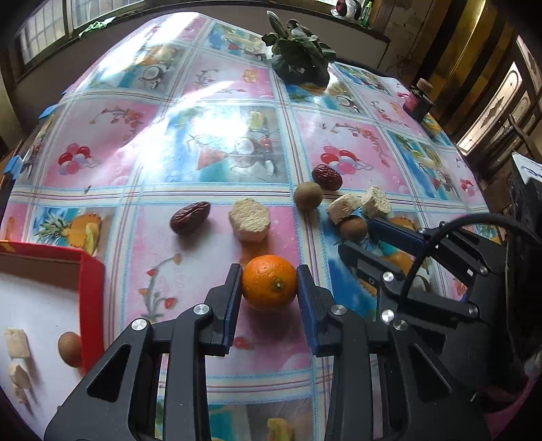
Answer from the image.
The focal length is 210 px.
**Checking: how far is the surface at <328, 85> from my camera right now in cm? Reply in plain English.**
Measured from the camera, the surface at <328, 85> is 30.6 cm away.

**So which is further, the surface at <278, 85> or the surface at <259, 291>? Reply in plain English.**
In this photo, of the surface at <278, 85> and the surface at <259, 291>, the more distant one is the surface at <278, 85>.

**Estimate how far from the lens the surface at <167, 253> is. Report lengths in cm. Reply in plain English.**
The surface at <167, 253> has a depth from the camera of 13.7 cm.

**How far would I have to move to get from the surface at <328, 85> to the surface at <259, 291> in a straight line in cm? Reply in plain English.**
Measured point to point, the surface at <328, 85> and the surface at <259, 291> are 36.3 cm apart.

